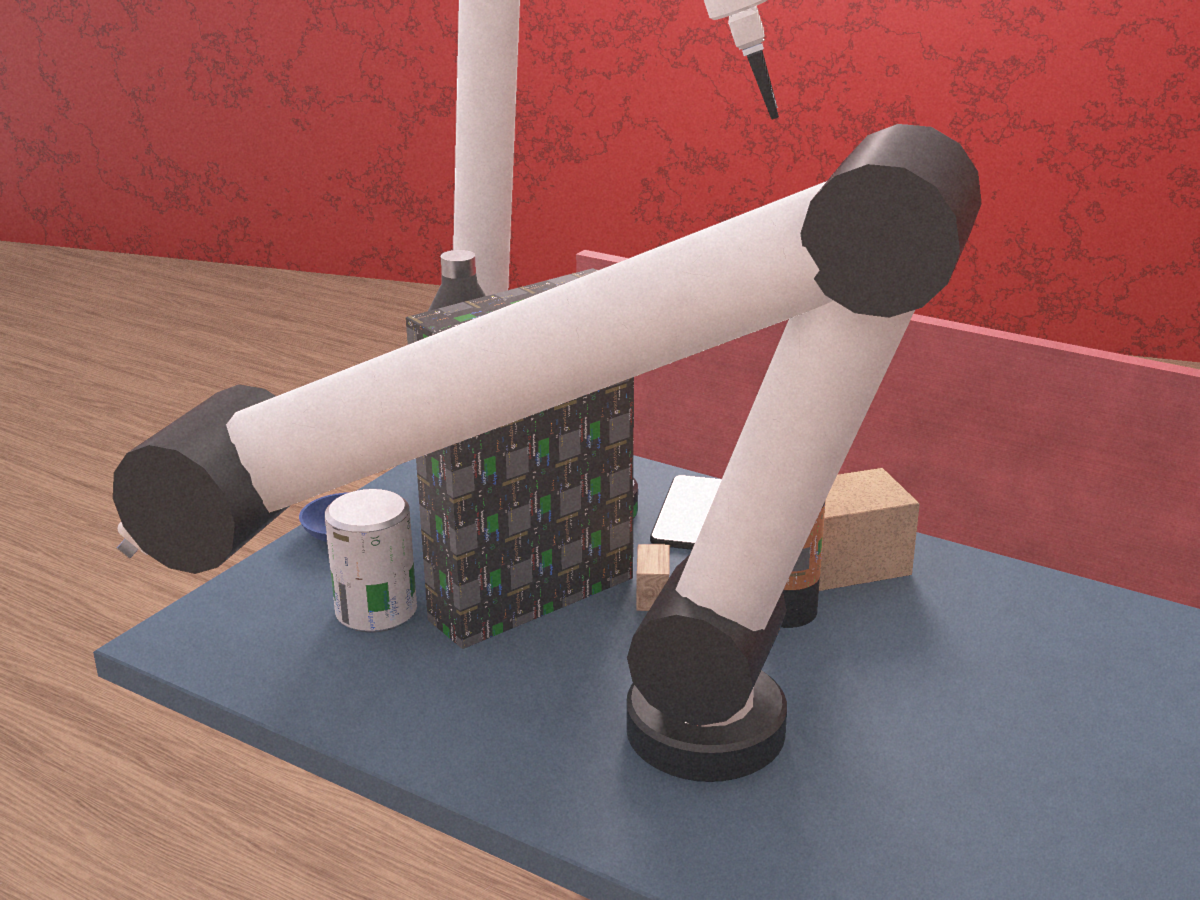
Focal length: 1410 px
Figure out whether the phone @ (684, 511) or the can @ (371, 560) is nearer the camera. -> the can
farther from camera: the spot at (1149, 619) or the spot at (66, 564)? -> the spot at (66, 564)
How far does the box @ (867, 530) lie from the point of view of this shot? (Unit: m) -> 1.31 m
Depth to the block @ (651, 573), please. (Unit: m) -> 1.28 m
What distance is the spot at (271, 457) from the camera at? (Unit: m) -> 0.94 m
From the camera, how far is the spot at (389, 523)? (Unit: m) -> 1.22 m
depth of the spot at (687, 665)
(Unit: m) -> 1.04 m
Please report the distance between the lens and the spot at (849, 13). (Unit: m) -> 3.98 m
